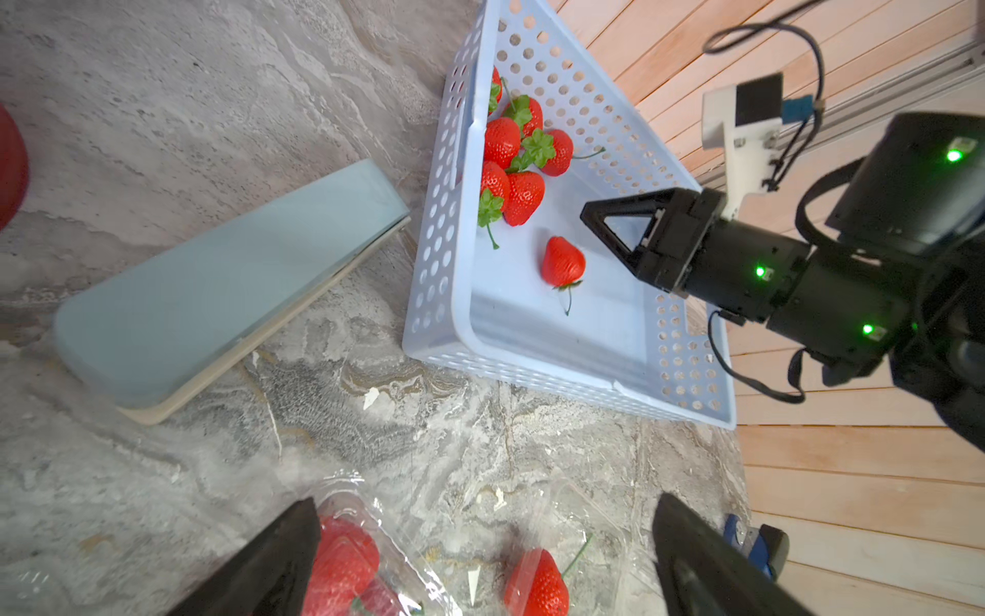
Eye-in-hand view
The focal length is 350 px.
the container at (617,355) left/right of gripper	Right.
forward gap from the fingertips along the gripper's pointing direction to the container at (617,355)	24.9 cm.
